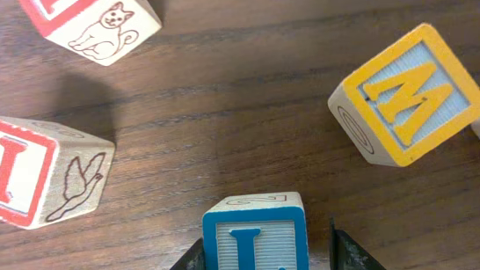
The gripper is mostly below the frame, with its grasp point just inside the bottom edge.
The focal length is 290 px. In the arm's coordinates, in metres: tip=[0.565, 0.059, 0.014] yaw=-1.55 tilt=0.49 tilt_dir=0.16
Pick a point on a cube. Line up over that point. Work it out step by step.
Cube: pixel (254, 224)
Where the gripper would land: (263, 260)
Error right in the picture ≈ -0.002 m
Error up in the picture ≈ 0.015 m
Picture right, in the arm's axes = (cos(yaw), sin(yaw)) = (cos(-1.55), sin(-1.55)) = (0.021, -1.000)
Picture up, in the arm's axes = (-sin(yaw), cos(yaw)) = (1.000, 0.021)
Move = error right × picture right + error up × picture up = -0.002 × (0.021, -1.000) + 0.015 × (1.000, 0.021) = (0.015, 0.002) m
New position = tip + move = (0.565, 0.059) + (0.015, 0.002) = (0.580, 0.061) m
Distance to move = √(0.015² + 0.002²) = 0.015 m
Already lined up (within 0.02 m)? 0.015 < 0.02, so yes
